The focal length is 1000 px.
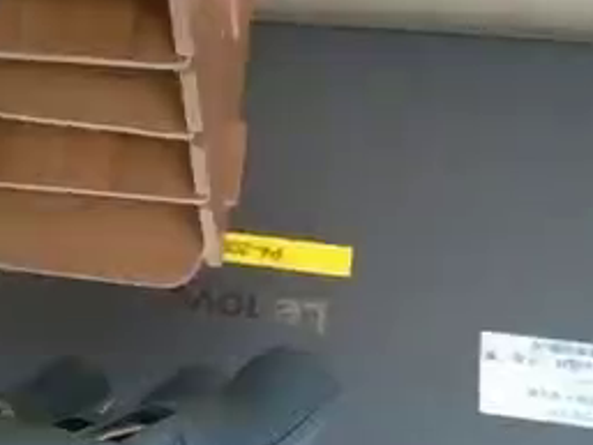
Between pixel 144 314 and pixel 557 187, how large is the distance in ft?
0.55

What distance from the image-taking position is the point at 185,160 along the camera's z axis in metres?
0.27

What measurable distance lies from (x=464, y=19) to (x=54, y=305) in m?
0.21

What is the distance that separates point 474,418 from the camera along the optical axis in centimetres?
37.6

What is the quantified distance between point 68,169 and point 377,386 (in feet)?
0.52

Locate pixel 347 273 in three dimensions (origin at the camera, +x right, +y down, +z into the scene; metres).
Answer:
(0.018, 0.019, 0.399)

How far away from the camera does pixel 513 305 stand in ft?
1.29

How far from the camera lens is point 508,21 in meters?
0.44

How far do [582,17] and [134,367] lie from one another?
0.23 m

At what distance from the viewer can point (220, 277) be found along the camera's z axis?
1.305 feet

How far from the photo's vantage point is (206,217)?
0.28m

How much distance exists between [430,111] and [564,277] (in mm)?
85

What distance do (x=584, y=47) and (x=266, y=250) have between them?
0.16 m

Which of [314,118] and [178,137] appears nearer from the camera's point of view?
[178,137]

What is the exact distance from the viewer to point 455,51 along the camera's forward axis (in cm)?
44.7

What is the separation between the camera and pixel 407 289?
39.7 centimetres

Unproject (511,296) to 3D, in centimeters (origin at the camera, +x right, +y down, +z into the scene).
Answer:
(7.6, 2.6, 39.6)

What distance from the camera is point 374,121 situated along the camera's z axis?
1.408ft

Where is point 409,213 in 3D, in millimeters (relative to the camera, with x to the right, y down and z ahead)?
(42, -4, 410)

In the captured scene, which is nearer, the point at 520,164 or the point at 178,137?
the point at 178,137
